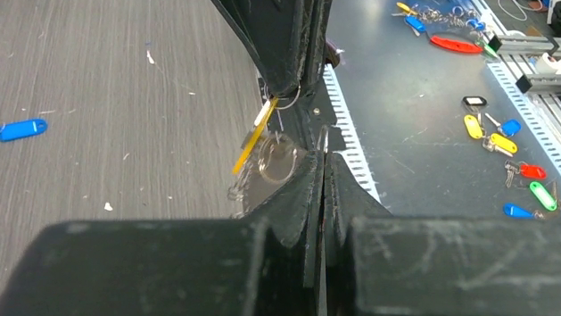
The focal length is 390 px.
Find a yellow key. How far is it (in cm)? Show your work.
Pixel: (502, 143)
Endpoints: (490, 136), (517, 150)
Size in the image = √((517 - 490)² + (150 - 136)²) = 30 px
Real size ≈ 5.0 cm
Depth = focal length × real size / size in the image = 390 × 5.0 / 30 = 65.0 cm
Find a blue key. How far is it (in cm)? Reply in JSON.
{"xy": [29, 128], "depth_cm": 44.3}
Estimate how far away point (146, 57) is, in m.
0.558
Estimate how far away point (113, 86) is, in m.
0.513
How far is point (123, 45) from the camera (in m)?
0.562
